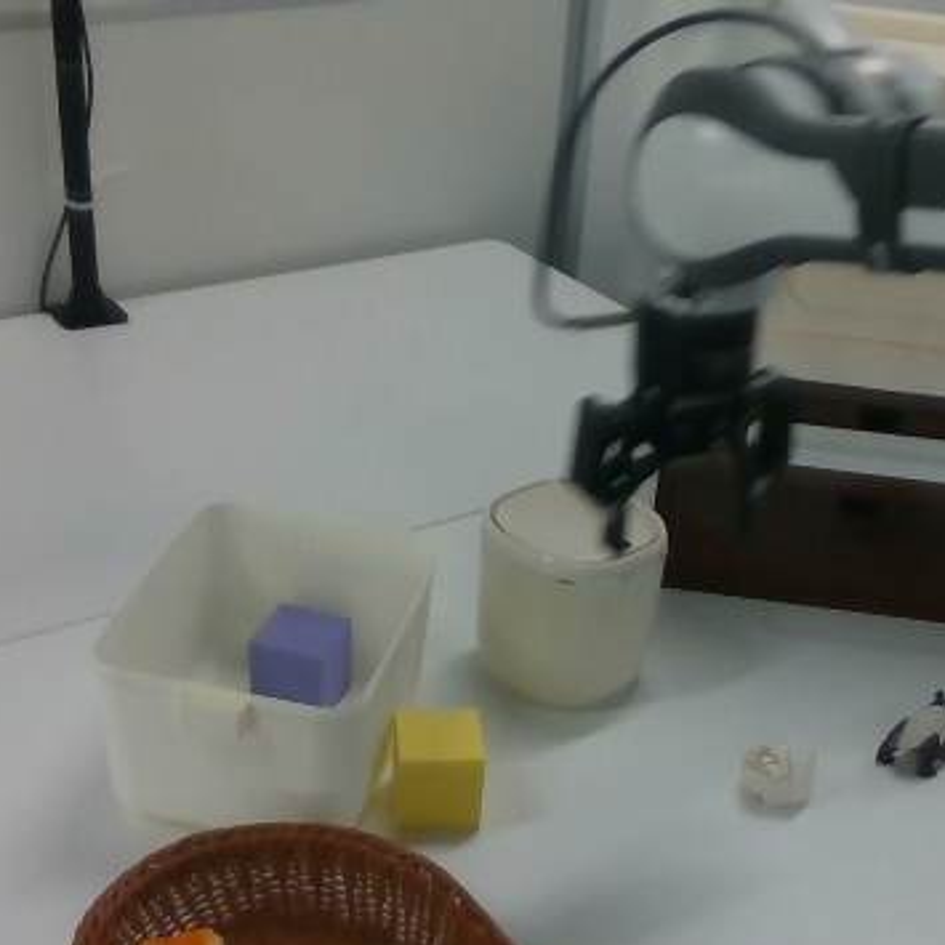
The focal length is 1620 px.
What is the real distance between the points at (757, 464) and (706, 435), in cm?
4.8
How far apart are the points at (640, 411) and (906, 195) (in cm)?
29.2
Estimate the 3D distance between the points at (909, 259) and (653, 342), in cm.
25.3
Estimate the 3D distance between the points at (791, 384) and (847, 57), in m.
0.238
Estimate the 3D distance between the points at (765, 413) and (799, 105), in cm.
29.8
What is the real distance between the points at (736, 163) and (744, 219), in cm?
2.5
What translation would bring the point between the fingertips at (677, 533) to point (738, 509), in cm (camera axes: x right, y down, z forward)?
4.1, -1.6, 0.9
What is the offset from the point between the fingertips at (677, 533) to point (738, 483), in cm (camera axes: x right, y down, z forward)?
4.0, -3.3, 0.2
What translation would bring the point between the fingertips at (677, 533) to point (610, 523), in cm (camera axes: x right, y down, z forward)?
-4.5, -0.4, -3.8
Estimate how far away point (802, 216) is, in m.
0.737
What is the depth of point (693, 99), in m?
0.759
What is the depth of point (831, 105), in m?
0.771
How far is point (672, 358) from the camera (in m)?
0.944
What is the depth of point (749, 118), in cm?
74.2
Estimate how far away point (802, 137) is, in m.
0.726
